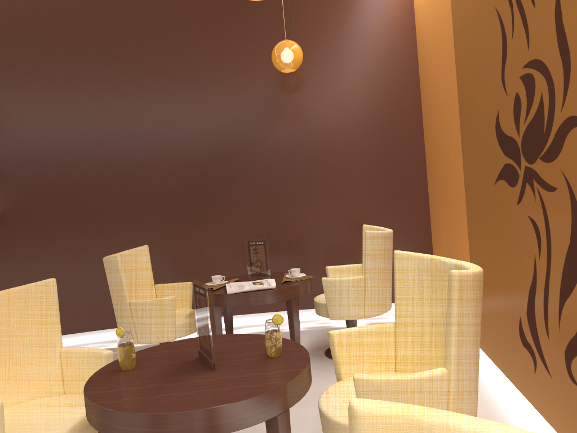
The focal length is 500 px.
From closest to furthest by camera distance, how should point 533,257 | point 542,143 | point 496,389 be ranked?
point 542,143 → point 533,257 → point 496,389

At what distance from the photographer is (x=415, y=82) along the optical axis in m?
5.16

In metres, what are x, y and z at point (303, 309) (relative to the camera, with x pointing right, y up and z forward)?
(0.17, -1.02, 5.46)

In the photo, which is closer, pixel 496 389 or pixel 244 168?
pixel 496 389

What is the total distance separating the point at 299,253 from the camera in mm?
5336

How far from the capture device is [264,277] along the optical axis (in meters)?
3.91

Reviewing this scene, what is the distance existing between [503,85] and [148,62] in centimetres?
376

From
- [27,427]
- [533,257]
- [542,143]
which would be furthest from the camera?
[533,257]

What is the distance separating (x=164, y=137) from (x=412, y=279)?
3.68 meters

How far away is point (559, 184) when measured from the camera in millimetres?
2102

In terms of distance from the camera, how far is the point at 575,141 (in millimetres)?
1939

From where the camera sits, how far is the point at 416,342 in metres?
2.29

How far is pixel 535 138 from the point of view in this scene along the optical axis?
7.62ft

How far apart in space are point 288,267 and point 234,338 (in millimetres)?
3018

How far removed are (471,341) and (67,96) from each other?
4.75m

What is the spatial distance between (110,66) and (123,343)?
3.99 meters

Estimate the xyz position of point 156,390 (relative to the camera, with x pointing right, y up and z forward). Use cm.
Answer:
(-46, -61, 175)

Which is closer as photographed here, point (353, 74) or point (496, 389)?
point (496, 389)

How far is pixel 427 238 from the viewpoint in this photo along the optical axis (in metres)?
5.23

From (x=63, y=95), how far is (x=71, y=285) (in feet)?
6.40

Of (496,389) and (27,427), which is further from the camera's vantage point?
(496,389)

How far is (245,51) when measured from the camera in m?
5.26

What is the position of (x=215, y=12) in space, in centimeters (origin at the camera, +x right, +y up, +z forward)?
(-77, 214, 525)
